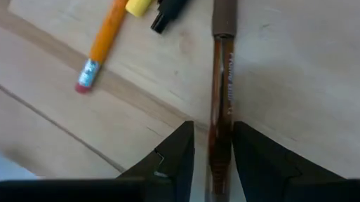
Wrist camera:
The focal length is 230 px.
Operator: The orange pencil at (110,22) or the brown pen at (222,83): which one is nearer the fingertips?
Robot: the brown pen
